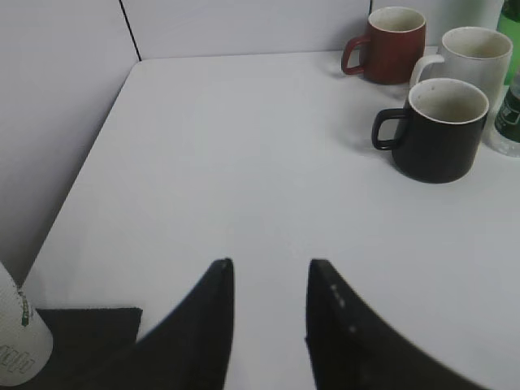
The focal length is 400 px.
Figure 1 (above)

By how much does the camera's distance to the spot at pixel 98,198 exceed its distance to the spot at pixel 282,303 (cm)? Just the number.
11.2
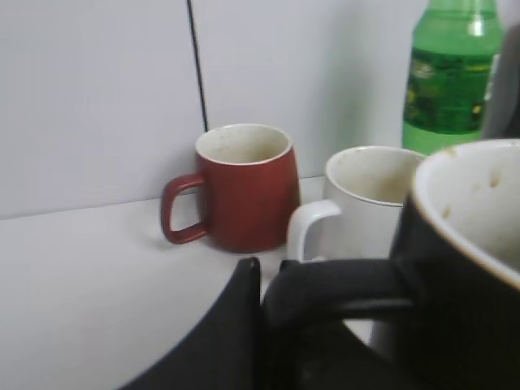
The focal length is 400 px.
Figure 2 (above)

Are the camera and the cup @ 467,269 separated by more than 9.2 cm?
no
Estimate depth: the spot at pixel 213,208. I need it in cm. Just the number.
31.2
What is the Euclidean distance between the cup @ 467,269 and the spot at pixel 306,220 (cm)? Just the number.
18.5
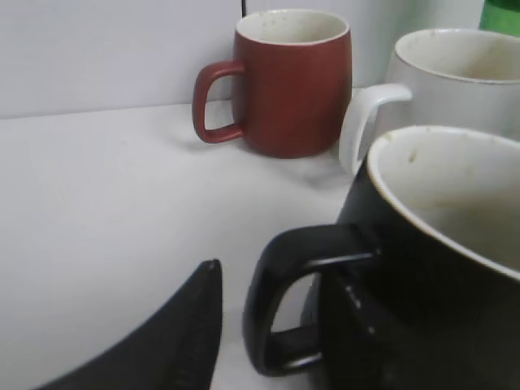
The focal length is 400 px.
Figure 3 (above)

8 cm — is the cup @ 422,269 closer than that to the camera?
no
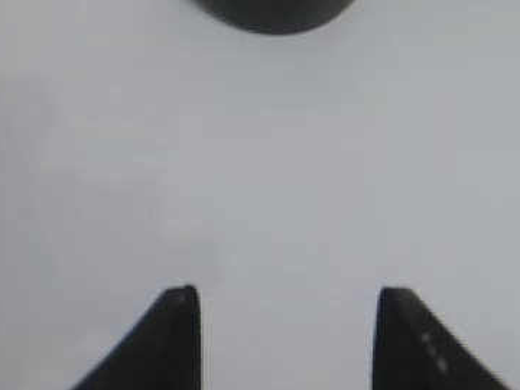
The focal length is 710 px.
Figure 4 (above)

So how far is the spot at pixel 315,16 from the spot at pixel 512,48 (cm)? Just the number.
9.6
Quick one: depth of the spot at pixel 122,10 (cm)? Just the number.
32.9
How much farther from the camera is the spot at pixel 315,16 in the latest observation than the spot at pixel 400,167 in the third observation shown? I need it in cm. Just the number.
17.0
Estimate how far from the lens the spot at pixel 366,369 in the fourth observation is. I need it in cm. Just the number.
30.2
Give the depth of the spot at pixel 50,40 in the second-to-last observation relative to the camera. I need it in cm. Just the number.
32.0
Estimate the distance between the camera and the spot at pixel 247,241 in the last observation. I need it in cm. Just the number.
31.0
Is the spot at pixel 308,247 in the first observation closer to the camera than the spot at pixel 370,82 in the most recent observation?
no
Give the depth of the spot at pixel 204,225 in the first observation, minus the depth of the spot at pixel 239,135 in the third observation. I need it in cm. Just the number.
14.7
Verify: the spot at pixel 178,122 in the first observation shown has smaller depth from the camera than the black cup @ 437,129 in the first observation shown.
no
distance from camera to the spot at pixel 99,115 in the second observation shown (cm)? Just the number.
35.7
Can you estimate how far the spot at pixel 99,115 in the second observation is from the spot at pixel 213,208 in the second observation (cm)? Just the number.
14.0
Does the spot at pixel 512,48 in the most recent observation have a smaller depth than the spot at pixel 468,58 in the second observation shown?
no
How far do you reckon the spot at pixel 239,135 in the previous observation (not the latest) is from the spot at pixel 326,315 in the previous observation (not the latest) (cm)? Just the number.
20.1
